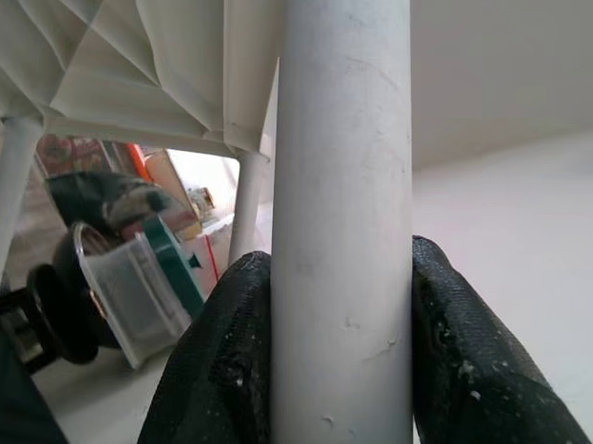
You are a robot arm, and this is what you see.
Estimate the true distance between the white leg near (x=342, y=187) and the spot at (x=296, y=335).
2.8 centimeters

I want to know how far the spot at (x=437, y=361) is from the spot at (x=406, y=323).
0.8 centimeters

